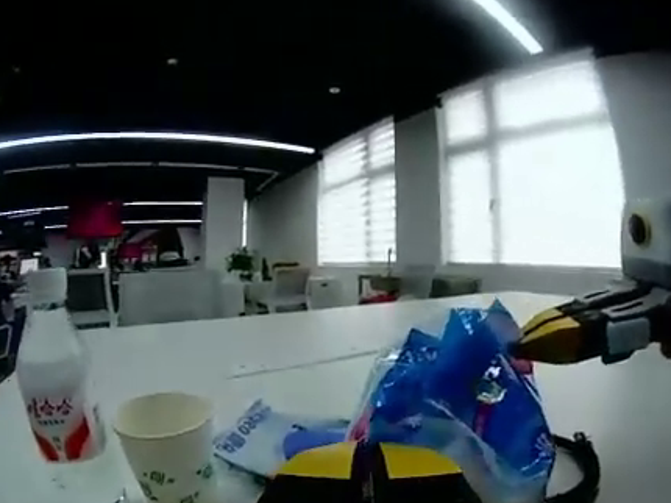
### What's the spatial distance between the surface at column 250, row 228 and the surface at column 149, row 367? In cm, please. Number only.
586.7

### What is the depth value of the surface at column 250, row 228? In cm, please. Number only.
619.2

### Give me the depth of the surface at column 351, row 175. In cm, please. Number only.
423.4

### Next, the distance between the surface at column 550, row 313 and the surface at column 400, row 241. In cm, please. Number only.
323.5

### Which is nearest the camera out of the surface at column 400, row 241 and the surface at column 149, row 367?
surface at column 149, row 367

